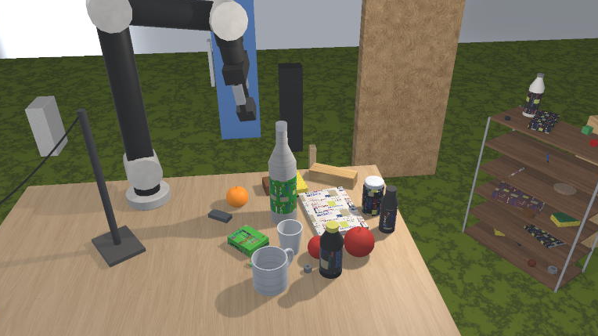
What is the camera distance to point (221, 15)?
46.09 inches

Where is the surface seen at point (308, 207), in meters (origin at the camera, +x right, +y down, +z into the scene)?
(0.029, 0.118, 1.347)

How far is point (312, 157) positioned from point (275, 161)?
1703 millimetres

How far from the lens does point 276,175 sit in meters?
1.216

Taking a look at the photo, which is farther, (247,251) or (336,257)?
(247,251)

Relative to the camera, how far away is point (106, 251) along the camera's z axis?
1189mm

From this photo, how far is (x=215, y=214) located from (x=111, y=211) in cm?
28.5

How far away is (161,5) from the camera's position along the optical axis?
113.6 cm

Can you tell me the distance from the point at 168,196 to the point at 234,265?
0.370 m

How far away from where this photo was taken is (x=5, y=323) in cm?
100.9

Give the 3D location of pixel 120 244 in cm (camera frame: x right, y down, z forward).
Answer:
(-46.9, 20.2, 121.0)

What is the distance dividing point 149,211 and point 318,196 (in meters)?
0.503

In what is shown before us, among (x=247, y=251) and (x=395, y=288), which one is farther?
(x=247, y=251)

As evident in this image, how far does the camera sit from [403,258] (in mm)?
1180

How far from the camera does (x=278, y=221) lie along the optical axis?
1295mm

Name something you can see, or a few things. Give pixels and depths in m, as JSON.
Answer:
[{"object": "mug", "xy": [274, 277], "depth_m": 1.042}, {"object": "jar", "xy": [372, 195], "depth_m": 1.289}, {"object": "bottle", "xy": [331, 251], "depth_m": 1.073}]

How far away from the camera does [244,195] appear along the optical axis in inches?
53.13
